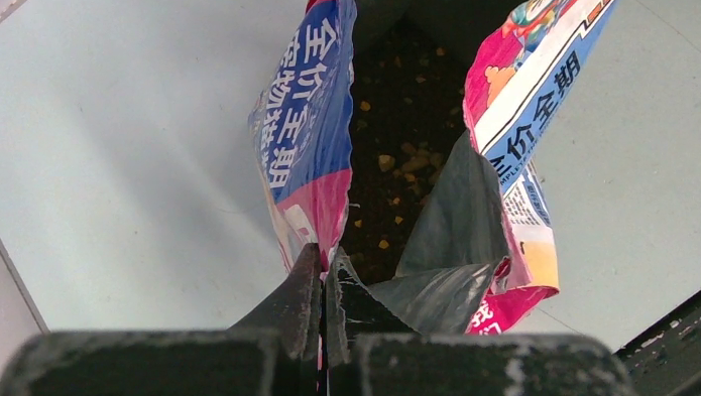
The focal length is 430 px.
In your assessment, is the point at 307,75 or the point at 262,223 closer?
the point at 307,75

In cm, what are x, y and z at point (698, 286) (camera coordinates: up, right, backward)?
(-7.5, 29.2, -37.3)

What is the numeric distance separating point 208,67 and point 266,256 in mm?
219

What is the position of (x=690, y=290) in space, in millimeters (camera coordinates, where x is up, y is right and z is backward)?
(-78, 286, -374)

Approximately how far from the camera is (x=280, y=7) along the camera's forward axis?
0.47m

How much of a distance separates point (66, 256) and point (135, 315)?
0.359ft

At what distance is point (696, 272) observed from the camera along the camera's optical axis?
14.78 inches

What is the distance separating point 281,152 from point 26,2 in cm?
57.0

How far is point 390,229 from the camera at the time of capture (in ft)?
1.23

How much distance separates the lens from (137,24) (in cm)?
49.3

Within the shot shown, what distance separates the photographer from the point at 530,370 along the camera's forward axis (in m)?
0.03

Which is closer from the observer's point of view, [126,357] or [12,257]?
[126,357]

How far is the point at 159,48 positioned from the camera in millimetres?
483

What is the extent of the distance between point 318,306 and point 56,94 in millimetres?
546

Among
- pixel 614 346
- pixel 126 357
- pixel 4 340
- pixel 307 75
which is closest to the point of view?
pixel 126 357

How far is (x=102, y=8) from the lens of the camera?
50.3cm

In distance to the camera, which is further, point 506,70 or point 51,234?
point 51,234

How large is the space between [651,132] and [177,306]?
48.0 cm

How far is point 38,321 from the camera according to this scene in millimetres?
457

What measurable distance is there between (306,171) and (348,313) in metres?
0.06

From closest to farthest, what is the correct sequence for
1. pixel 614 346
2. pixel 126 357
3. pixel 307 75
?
pixel 126 357
pixel 307 75
pixel 614 346

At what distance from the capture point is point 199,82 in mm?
469

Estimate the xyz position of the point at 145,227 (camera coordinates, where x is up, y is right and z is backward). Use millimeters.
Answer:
(-31, -219, -453)
